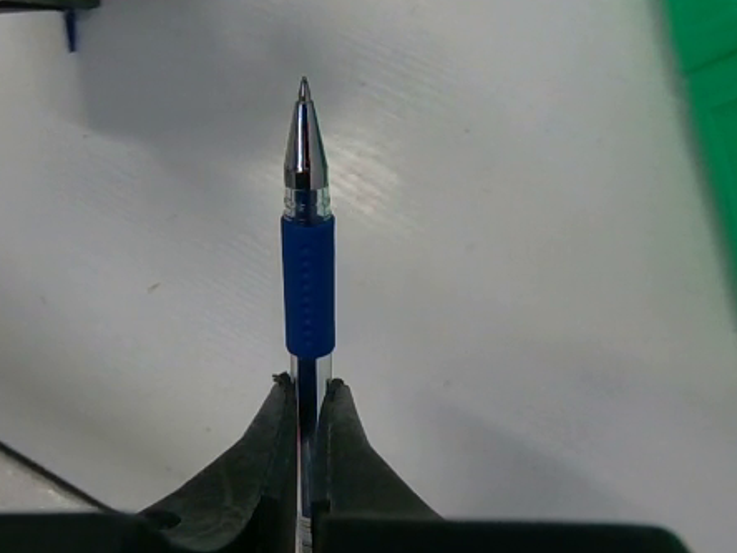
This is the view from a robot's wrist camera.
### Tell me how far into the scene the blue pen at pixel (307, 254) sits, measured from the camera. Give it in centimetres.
12.7 cm

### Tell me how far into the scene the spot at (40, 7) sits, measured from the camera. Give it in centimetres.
26.6 cm

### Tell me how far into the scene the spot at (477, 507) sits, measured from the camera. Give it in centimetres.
29.5 cm

